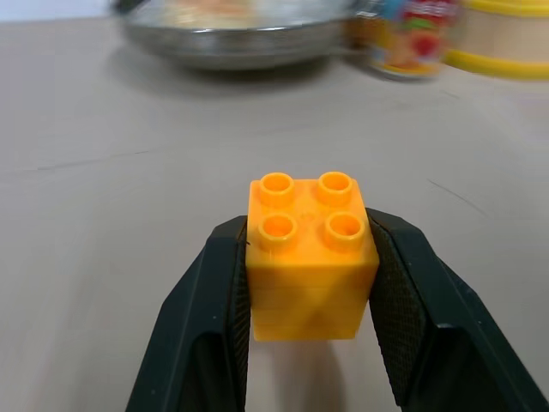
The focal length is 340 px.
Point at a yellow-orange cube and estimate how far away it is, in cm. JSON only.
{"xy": [310, 253], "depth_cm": 8.4}
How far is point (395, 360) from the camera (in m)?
0.074
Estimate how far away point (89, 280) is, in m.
0.133
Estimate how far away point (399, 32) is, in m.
0.267
